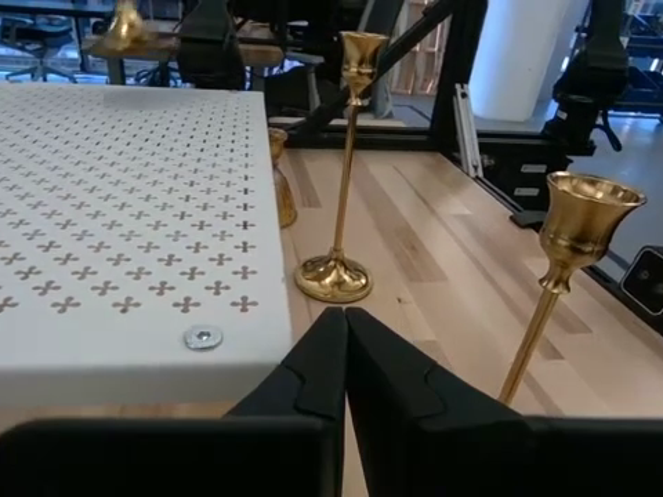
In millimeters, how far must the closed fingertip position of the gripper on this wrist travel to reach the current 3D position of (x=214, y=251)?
68

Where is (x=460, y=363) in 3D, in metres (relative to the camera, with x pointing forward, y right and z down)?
(0.332, 0.094, 0.085)

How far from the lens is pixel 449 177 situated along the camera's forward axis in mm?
696

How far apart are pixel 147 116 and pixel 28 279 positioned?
19.9cm

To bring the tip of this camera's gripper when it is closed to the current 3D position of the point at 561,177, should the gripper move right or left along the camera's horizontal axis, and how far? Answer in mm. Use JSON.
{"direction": "right", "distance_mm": 90}

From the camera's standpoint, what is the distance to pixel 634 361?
353 millimetres

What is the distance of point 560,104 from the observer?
82.5 centimetres

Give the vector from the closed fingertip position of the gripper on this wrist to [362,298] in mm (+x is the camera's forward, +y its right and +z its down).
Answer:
(283, 23, 24)

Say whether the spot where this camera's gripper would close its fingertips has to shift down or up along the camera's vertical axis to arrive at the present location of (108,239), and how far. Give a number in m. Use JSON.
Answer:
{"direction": "up", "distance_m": 0.023}

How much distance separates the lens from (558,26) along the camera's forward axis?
3.84 meters

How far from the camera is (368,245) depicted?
18.87 inches

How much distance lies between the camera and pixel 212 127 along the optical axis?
0.29 m

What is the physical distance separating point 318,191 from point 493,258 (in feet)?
0.79

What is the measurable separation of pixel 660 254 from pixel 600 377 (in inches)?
5.06

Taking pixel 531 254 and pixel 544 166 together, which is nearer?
pixel 531 254

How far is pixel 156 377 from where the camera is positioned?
0.11 m

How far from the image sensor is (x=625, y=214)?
173mm

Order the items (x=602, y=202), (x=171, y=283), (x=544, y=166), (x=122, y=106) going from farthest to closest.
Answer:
(x=544, y=166) > (x=122, y=106) > (x=602, y=202) > (x=171, y=283)

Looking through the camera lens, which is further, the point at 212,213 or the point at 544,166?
the point at 544,166

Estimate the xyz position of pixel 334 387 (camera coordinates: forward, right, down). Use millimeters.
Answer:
(67, 0, 21)

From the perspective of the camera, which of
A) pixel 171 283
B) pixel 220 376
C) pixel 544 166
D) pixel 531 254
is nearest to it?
pixel 220 376

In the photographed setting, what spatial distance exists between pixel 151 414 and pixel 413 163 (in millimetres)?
584

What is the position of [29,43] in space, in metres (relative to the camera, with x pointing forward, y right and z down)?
(4.203, -2.964, -2.016)

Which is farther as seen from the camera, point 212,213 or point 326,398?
point 212,213

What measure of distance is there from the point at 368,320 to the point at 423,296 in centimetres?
31.9

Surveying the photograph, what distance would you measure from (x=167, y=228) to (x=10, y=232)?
5.5 cm

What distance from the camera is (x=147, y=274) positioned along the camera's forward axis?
14.3cm
